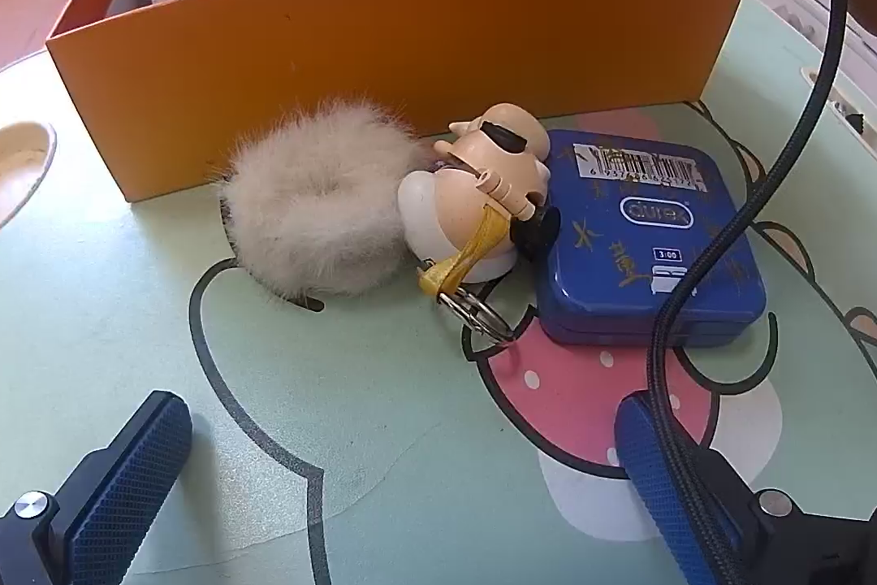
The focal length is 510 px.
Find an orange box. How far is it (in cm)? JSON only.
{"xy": [388, 42], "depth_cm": 13.5}
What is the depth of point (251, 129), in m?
0.147
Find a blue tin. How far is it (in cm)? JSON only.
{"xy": [648, 237], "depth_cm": 11.9}
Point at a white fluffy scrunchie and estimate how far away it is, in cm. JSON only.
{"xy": [306, 204], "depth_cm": 11.9}
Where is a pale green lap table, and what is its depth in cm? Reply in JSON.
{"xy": [80, 350], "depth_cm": 12.2}
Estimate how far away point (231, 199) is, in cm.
12.2
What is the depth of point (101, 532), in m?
0.063
